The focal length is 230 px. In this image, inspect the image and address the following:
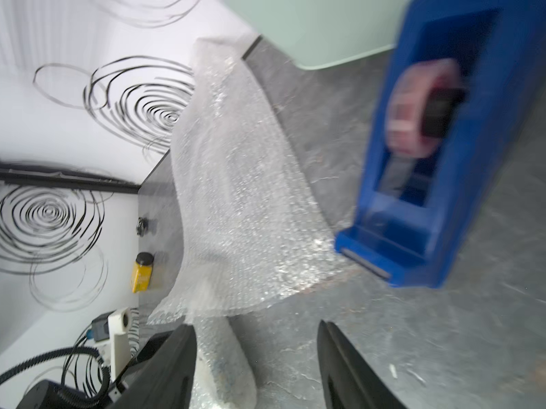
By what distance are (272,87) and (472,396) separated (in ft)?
1.096

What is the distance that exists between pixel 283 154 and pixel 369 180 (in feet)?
0.488

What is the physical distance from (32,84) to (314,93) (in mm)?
519

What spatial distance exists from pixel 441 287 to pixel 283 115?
0.229 meters

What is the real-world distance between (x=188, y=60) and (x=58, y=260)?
69.7cm

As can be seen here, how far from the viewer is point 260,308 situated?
30.3 centimetres

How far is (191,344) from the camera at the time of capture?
87mm

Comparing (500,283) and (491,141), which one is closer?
(491,141)

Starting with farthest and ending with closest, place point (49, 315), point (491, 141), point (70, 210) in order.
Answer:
point (70, 210)
point (49, 315)
point (491, 141)

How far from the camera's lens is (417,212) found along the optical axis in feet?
0.457

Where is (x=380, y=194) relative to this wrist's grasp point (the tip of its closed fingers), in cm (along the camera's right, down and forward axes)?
(7.5, -5.7, 5.9)

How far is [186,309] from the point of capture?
32.6 centimetres

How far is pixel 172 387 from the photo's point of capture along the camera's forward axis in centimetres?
7.1

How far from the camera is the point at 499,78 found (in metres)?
0.108

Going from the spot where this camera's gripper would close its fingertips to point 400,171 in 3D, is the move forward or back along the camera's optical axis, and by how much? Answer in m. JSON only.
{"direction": "forward", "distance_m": 0.056}

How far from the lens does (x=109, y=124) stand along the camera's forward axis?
524 millimetres

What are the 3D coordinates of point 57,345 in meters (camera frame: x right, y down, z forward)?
(-0.624, 0.380, 0.615)

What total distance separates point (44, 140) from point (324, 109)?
71.0cm

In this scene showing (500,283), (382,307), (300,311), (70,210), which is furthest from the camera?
(70,210)

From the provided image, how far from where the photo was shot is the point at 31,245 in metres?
0.622

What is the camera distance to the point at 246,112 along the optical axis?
13.70 inches

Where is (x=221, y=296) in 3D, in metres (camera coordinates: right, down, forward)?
(-0.077, 0.126, 0.332)

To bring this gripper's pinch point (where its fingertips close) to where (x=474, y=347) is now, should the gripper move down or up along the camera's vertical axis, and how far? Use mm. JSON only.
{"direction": "down", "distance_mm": 36}

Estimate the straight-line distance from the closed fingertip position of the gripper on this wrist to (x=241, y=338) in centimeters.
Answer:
27.1

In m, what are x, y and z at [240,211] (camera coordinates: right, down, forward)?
(-0.051, 0.010, 0.349)

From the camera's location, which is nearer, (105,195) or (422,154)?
(422,154)

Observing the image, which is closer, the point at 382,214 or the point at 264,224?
the point at 382,214
